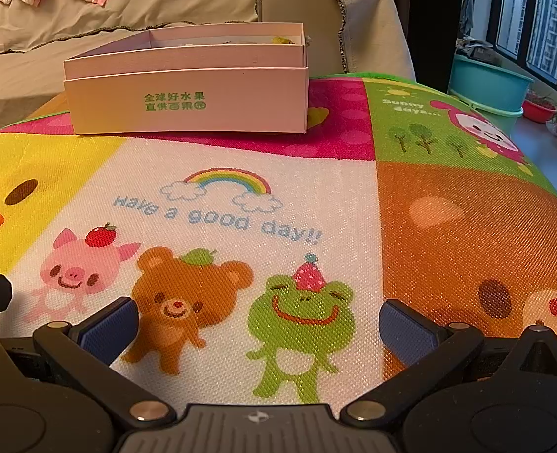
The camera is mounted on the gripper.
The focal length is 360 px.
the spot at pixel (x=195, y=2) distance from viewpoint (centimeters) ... 117.3
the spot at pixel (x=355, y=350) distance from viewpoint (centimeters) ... 14.3
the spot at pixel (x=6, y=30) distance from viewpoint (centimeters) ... 117.1
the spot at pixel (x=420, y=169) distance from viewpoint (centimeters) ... 24.7
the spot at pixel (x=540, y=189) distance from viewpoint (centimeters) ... 23.6
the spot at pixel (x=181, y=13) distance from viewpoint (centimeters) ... 119.0
